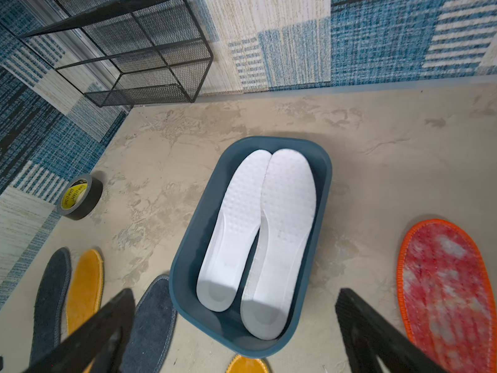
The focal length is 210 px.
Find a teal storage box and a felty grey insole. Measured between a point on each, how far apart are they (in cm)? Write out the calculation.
Teal storage box: at (222, 325), depth ~ 24.6 cm
Felty grey insole: at (154, 323), depth ~ 31.0 cm
Difference in the image plane ~ 11.2 cm
Depth difference = 31.0 - 24.6 = 6.4 cm
Total distance = sqrt(difference in the image plane**2 + depth difference**2) = sqrt(11.2**2 + 6.4**2) = 12.9 cm
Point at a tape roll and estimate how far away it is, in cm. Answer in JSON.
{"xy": [79, 197], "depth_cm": 51.0}
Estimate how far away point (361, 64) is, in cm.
37.9
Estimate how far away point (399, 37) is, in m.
0.328
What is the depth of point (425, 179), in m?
0.272
